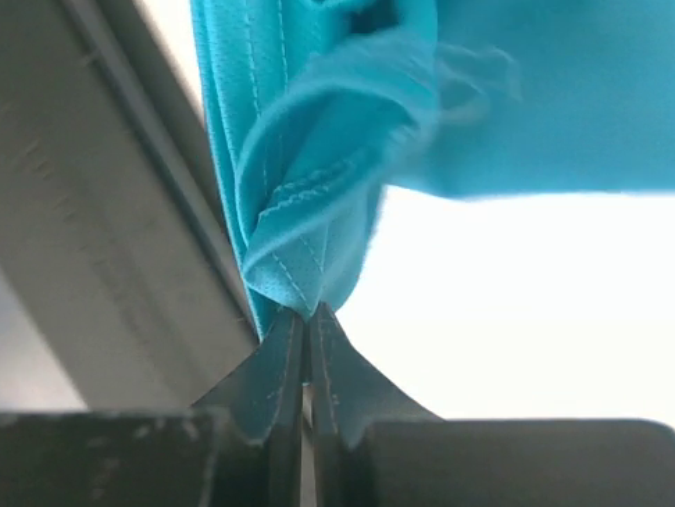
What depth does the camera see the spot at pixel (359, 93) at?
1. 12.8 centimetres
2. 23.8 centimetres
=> 1.
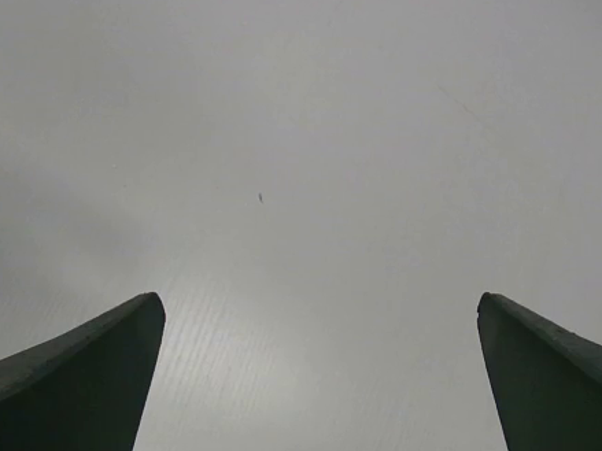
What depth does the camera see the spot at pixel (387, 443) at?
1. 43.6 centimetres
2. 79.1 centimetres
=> 1.
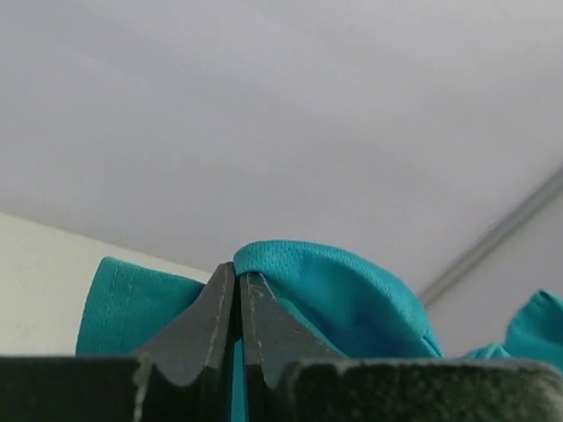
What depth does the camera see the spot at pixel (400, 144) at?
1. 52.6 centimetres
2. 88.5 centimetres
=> 2.
